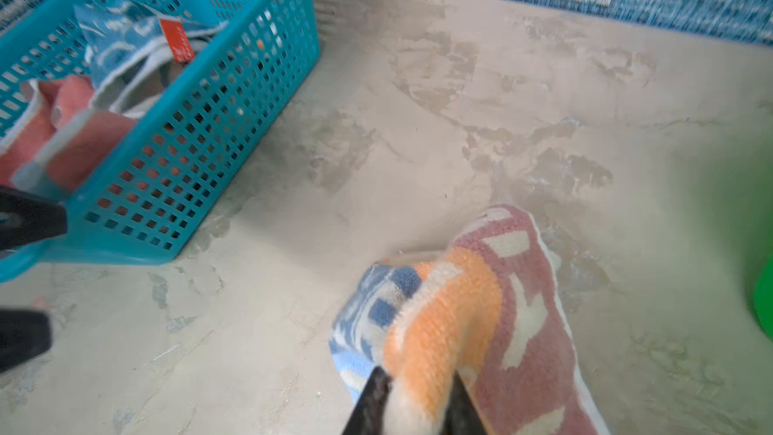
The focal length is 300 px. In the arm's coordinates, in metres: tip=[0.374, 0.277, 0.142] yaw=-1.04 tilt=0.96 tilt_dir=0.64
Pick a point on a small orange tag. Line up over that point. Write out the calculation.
Small orange tag: at (172, 28)
Where the gripper would land: (410, 386)
Error right in the picture ~ -0.197 m
Error up in the picture ~ 0.245 m
Picture right, in the arm's axes = (cos(yaw), sin(yaw)) = (cos(-1.04), sin(-1.04)) = (0.506, -0.862)
Picture up, in the arm's axes = (-sin(yaw), cos(yaw)) = (0.862, 0.506)
Move = error right * picture right + error up * picture up = -0.197 * (0.506, -0.862) + 0.245 * (0.862, 0.506) = (0.112, 0.294) m
Target = tip + move = (0.374, 0.277) + (0.112, 0.294) = (0.486, 0.571) m
Distance to move = sqrt(0.112**2 + 0.294**2) = 0.315 m
Already lined up (within 0.02 m)? 0.315 >= 0.02, so no
